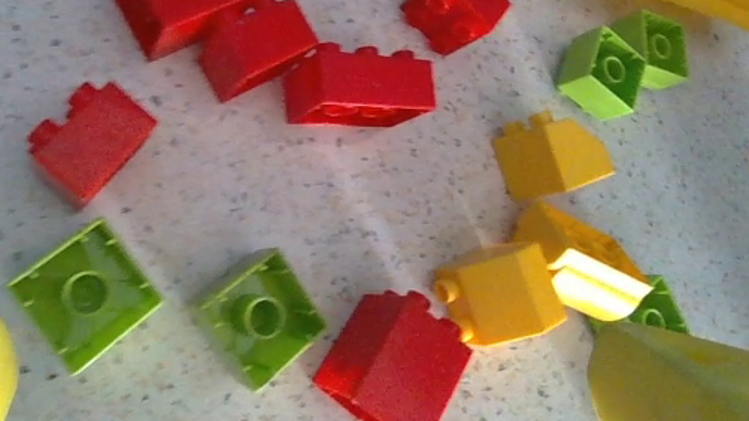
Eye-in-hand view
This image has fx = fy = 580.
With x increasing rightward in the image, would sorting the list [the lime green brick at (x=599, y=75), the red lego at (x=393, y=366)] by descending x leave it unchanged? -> yes
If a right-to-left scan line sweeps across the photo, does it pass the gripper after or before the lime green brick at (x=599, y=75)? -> after
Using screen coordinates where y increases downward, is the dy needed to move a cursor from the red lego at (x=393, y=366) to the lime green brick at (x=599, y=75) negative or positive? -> negative
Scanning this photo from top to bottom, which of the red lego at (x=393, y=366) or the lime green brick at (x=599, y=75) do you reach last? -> the red lego
